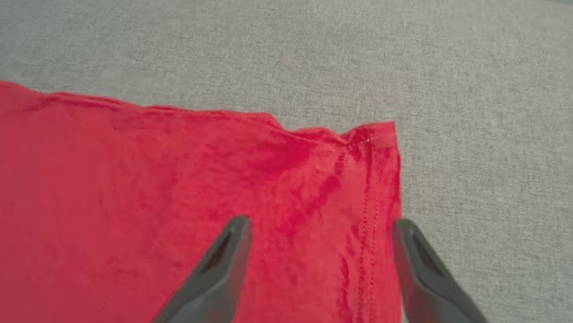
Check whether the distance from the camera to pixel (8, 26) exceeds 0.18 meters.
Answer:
yes
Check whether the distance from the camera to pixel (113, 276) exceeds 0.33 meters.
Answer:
no
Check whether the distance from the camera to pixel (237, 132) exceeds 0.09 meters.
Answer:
yes
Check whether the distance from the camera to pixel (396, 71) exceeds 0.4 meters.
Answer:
no
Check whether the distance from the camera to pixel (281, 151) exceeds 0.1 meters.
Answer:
yes
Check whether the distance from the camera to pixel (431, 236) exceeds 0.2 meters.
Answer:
no
